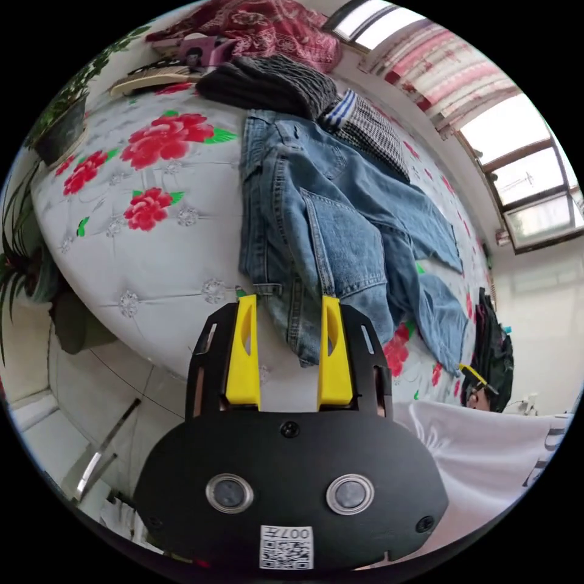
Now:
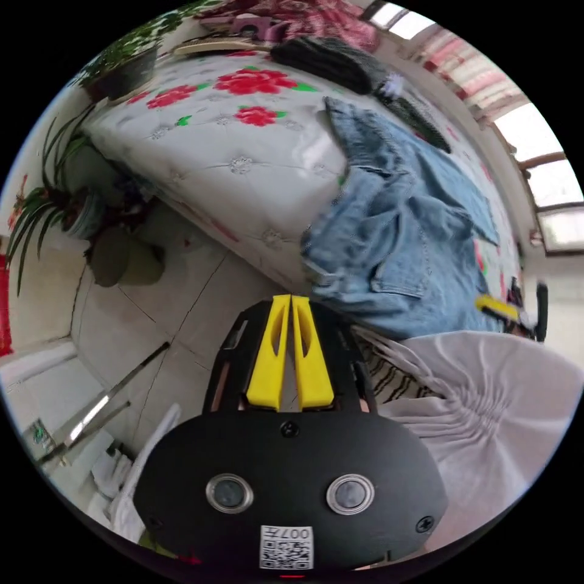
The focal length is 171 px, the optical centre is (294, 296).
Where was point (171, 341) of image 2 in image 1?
[141, 398]
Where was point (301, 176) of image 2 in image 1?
[187, 308]
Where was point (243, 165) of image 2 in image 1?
[129, 304]
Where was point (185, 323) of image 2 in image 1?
[151, 379]
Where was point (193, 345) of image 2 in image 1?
[163, 400]
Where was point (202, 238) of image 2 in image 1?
hidden
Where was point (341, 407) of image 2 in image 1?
on the gripper
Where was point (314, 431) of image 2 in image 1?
on the gripper
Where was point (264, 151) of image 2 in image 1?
[146, 277]
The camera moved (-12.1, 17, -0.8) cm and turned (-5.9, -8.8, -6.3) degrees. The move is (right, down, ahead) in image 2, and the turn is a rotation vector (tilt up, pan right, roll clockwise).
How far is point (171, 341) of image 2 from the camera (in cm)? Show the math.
In image 1: (141, 398)
Lens distortion: too large to triangulate
Depth by eye ≈ 95.7 cm
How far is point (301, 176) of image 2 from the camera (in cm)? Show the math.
In image 1: (187, 308)
Lens distortion: too large to triangulate
Depth by eye ≈ 23.3 cm
